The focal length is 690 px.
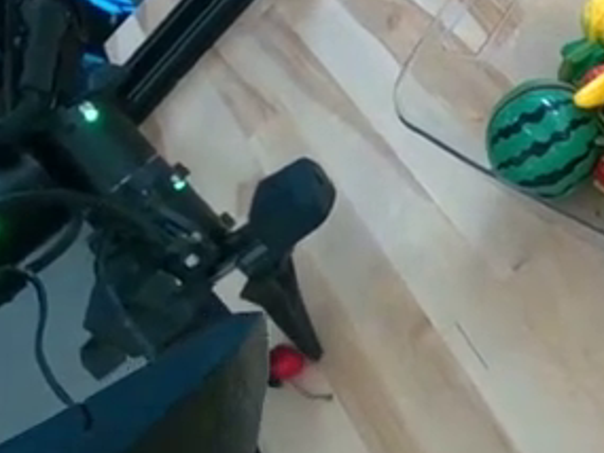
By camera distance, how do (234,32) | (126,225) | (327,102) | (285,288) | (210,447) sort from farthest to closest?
(234,32) → (327,102) → (285,288) → (126,225) → (210,447)

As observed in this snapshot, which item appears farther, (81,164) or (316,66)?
(316,66)

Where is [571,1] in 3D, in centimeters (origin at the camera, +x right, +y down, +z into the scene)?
(17.3, -14.6, 42.4)

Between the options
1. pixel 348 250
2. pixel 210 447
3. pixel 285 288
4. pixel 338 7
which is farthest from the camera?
pixel 338 7

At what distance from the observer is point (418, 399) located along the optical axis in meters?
0.385

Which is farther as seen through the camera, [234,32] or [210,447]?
[234,32]

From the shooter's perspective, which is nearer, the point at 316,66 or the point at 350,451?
the point at 350,451

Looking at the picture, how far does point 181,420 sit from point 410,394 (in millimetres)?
329

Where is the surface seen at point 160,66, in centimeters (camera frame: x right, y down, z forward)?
(-13.8, -16.1, 73.2)

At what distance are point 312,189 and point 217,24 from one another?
0.382m

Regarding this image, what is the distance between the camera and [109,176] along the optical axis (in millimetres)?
386

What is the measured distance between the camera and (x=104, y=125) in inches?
15.36

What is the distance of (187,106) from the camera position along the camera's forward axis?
2.268ft

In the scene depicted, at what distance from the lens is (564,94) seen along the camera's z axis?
33.6cm

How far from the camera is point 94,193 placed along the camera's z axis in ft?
1.251

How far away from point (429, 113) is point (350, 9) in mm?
156

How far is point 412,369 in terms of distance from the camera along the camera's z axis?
39.5 centimetres

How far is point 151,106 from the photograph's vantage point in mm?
736

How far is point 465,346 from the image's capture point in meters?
0.378

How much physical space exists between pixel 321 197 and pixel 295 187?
0.049ft

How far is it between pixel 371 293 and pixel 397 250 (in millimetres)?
31

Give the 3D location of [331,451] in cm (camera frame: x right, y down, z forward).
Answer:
(1.9, 13.3, 41.0)

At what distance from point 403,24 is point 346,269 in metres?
0.200
